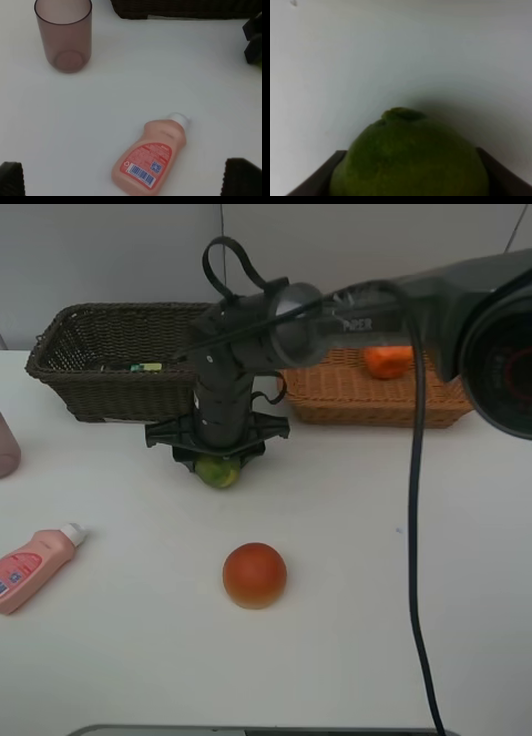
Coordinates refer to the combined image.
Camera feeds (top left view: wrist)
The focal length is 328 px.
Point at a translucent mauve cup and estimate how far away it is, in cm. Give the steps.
Position in the image: (64, 29)
Opposite edges: (39, 30), (91, 30)
Size in the image = 91 - 39 = 52 px
Actual size ≈ 6.4 cm
Depth = focal length · actual size / size in the image = 328 · 6.4 / 52 = 40.4 cm
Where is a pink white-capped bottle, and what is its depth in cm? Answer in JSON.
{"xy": [151, 158], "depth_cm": 36.3}
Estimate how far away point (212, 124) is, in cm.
42.8
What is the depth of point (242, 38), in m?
0.521
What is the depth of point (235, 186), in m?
0.111
